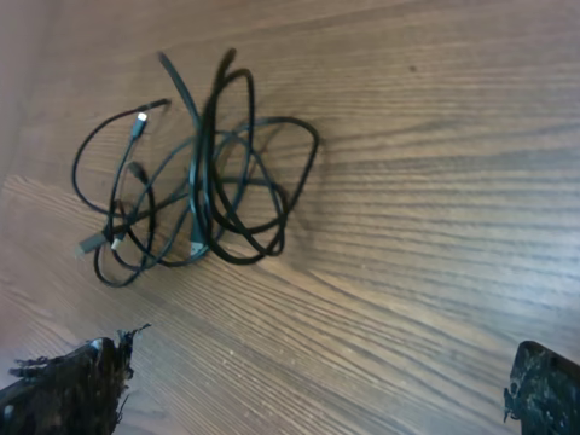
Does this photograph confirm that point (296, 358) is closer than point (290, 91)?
Yes

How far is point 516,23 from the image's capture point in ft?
0.755

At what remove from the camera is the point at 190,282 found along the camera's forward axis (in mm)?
378

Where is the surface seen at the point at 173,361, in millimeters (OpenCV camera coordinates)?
(-107, 133, 371)

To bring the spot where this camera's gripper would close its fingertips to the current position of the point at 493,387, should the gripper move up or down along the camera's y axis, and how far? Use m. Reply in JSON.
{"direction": "down", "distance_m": 0.057}

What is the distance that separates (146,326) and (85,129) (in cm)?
35.4

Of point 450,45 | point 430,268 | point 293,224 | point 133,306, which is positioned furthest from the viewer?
point 133,306

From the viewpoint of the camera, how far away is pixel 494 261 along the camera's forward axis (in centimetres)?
21.2

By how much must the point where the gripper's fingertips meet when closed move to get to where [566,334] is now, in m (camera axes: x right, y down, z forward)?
(0.130, 0.024, 0.090)

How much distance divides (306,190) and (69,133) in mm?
504

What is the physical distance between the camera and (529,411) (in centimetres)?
8.4

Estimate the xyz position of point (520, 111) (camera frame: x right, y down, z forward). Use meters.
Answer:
(0.135, -0.062, 0.219)

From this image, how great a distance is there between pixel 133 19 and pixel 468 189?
0.557 m

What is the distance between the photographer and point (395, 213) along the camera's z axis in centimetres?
25.7

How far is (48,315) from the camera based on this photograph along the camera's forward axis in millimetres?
555

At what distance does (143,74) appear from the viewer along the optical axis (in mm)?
529

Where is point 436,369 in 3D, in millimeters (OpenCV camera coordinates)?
(85, 88, 221)

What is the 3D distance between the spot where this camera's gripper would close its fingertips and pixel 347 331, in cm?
17.6

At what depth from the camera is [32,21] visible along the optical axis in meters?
0.787

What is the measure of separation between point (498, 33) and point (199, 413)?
364mm

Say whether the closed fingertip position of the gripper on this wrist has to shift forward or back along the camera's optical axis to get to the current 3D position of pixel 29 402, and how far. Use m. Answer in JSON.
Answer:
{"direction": "back", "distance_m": 0.026}

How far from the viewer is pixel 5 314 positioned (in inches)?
25.73

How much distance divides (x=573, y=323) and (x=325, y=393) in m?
0.157

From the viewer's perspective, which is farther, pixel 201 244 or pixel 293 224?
pixel 201 244

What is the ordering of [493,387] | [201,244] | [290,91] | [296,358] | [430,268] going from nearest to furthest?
[493,387]
[430,268]
[296,358]
[290,91]
[201,244]

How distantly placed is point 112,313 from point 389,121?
366 millimetres
